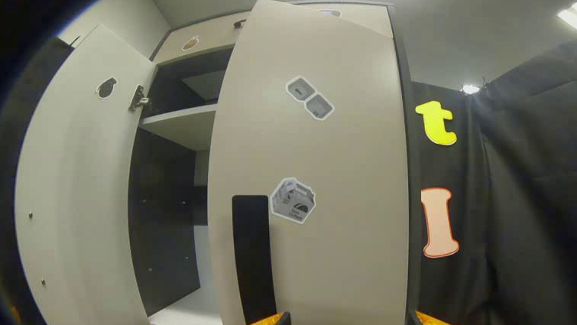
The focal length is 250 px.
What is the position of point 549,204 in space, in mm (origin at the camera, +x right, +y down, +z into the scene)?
(879, 101, 465)

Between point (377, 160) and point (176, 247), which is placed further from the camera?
point (176, 247)

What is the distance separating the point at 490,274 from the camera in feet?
2.132

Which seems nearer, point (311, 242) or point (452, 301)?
point (311, 242)

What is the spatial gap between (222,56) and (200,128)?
187 mm

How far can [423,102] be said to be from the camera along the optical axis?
3.326 ft

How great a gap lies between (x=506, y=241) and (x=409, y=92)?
85.9 centimetres

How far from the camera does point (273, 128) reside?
32.4cm

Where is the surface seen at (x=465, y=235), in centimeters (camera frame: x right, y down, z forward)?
(72.0, 31.7, 75.9)

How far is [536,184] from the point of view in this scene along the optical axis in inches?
21.28

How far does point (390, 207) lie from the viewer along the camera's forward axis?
29.5 centimetres

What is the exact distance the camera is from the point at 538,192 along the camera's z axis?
527 millimetres

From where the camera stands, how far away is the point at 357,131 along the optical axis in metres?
0.319

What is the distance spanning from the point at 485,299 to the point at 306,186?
3.369 ft

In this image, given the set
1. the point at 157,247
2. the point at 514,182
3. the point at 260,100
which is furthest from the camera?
the point at 514,182

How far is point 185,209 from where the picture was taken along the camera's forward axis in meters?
0.599

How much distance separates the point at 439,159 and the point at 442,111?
1.043 ft

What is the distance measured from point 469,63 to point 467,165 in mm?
713

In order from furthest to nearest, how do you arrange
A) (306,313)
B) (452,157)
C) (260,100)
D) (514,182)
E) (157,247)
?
1. (452,157)
2. (514,182)
3. (157,247)
4. (260,100)
5. (306,313)

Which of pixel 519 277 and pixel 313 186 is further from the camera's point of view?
pixel 519 277

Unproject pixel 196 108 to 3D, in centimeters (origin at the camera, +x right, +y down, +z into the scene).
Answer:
(-17.2, -11.7, 42.2)

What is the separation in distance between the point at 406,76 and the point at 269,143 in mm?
247

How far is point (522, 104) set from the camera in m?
0.641
